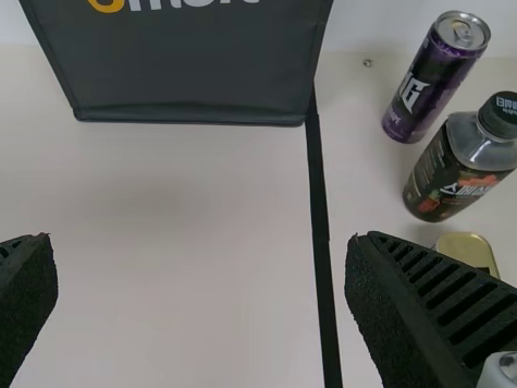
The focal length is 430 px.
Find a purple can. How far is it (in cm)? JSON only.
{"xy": [456, 40], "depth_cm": 41.0}
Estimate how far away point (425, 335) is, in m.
0.075
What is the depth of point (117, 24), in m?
0.395
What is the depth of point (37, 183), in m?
0.501
